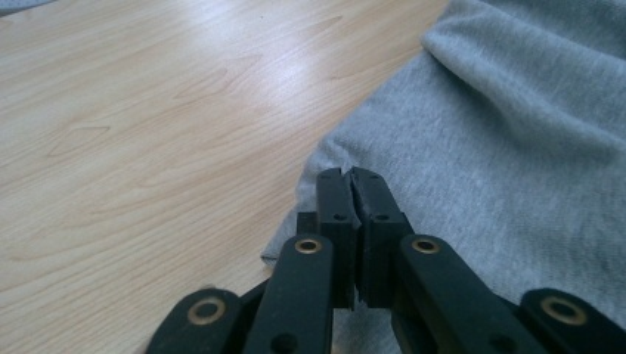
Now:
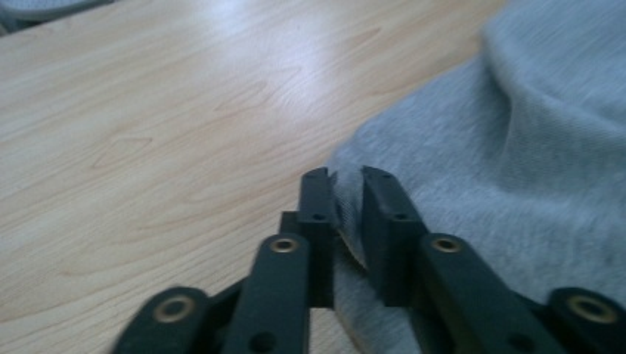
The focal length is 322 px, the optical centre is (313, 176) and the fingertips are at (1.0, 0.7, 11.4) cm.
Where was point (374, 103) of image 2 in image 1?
[331, 88]
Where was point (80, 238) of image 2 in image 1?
[32, 224]
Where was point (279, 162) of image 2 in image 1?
[235, 146]
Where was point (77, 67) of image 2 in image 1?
[36, 58]
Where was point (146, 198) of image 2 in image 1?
[101, 184]
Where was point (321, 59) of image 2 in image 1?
[282, 47]
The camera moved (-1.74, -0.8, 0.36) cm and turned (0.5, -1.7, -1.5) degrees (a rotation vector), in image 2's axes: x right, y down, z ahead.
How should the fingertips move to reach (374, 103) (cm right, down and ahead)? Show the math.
In image 1: (331, 88)
Lens distortion: small
Without the rotation = (331, 88) rotated by (-0.5, 1.7, 1.5) degrees = (343, 91)
Shift in x = 343 - 374 = -31 px
Pixels from centre = 343 - 313 = 30 px
Depth = (focal length * move right - pixels from centre * move ahead) / shift = (322 * (-1.74) - 30 * 0.36) / (-31) = (-560.28 - 10.8) / (-31) = -571.08 / (-31) = 18.4 cm
Right of the camera = (x - centre x) * depth / focal length = (374 - 313) * 18.4 / 322 = 3.5 cm
Down from the camera = (y - centre y) * depth / focal length = (103 - 176) * 18.4 / 322 = -4.2 cm
Offset = (right, down, depth) - fingertips = (3.5, -4.2, 18.4) - (1.0, 0.7, 11.4) = (2.5, -4.9, 7.0) cm
Between the fingers? no
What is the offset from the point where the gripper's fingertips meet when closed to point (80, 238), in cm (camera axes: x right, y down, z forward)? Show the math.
In image 1: (32, 224)
Lens distortion: small
Without the rotation = (32, 224) rotated by (-0.5, 1.7, 1.5) degrees = (47, 219)
Shift in x = 47 - 80 = -33 px
Pixels from centre = 47 - 313 = -266 px
Depth = (focal length * move right - pixels from centre * move ahead) / shift = (322 * (-1.74) - (-266) * 0.36) / (-33) = (-560.28 - (-95.76)) / (-33) = -464.52 / (-33) = 14.1 cm
Right of the camera ≈ -10.4 cm
Down from the camera ≈ 2.7 cm
Offset = (right, down, depth) - fingertips = (-10.4, 2.7, 14.1) - (1.0, 0.7, 11.4) = (-11.4, 2.0, 2.7) cm
Between the fingers? no
